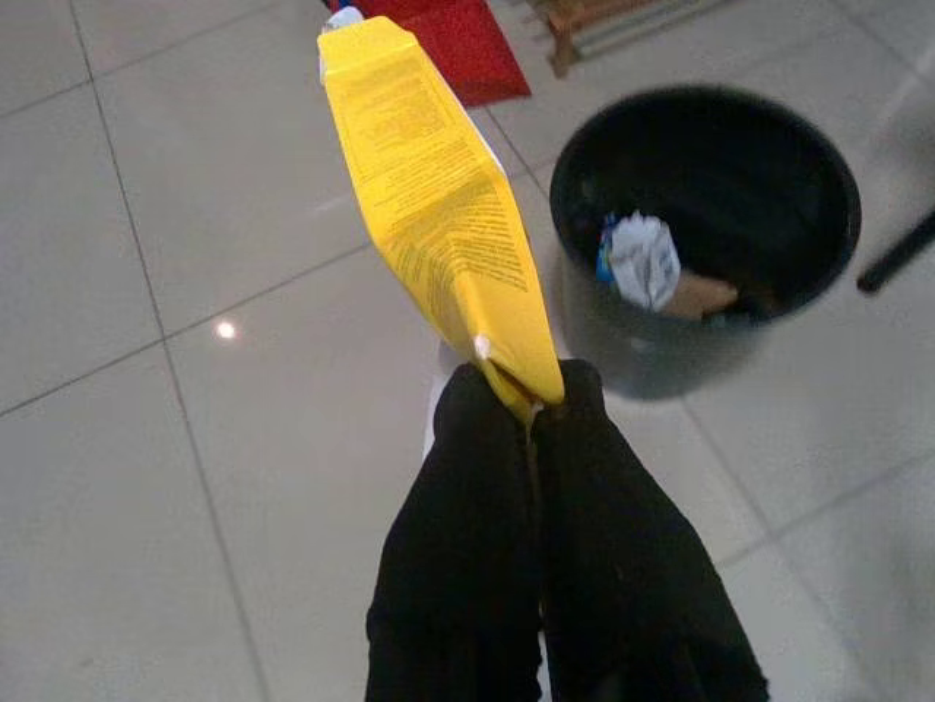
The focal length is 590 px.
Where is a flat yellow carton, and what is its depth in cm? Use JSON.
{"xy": [434, 204], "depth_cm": 12.1}
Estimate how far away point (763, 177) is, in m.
0.58
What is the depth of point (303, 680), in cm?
63.3
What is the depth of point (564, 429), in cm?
7.5
